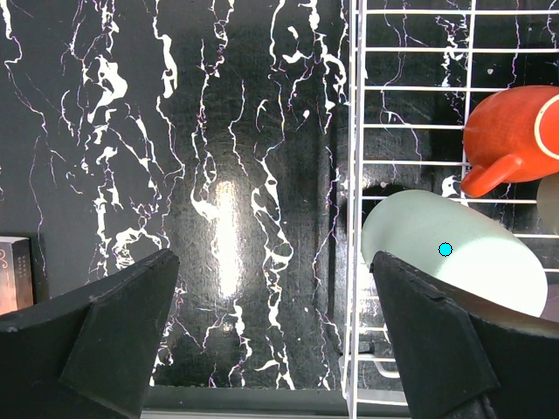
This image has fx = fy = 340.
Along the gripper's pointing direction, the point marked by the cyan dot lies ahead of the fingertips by 7 millimetres.
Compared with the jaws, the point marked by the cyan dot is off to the right.
